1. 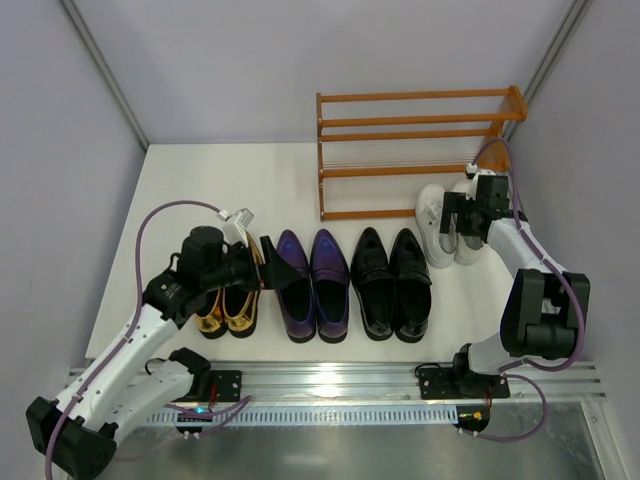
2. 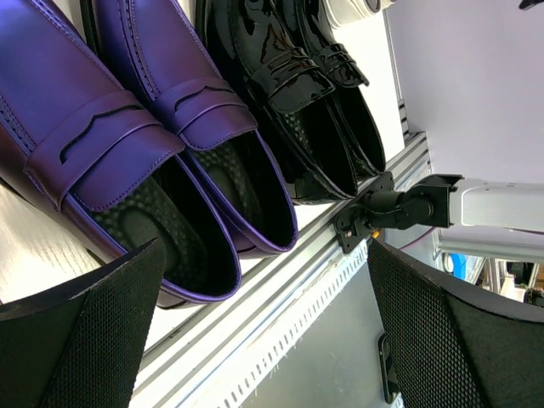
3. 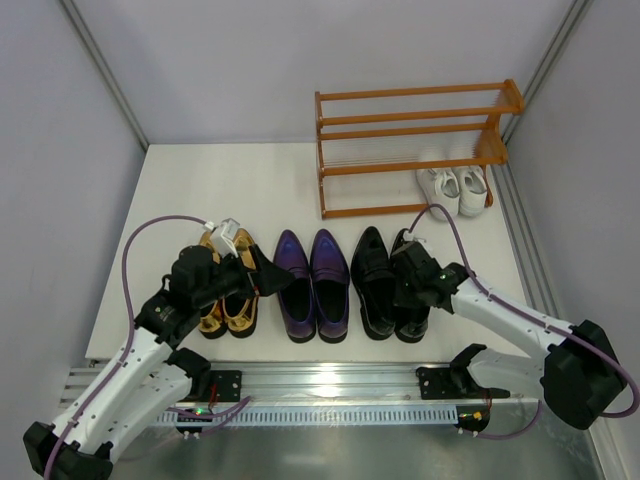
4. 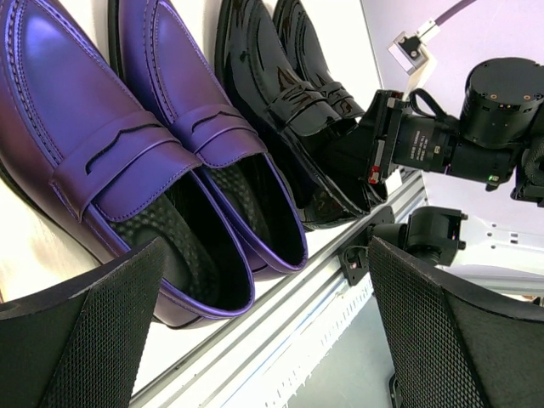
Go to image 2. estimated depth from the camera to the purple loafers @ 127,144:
20.8 centimeters
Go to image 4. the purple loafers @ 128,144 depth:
21.8 centimeters
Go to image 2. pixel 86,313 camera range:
8.6 centimeters
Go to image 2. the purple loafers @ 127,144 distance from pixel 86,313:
14.5 centimeters
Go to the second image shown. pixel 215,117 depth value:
25.3 centimeters
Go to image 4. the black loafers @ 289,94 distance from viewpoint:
36.0 centimeters
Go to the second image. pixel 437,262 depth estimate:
84.4 centimeters
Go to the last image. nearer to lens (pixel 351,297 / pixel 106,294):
pixel 106,294
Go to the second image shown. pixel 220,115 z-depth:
25.5 centimeters
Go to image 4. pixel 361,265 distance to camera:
55.0 centimeters
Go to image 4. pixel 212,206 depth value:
25.7 centimeters
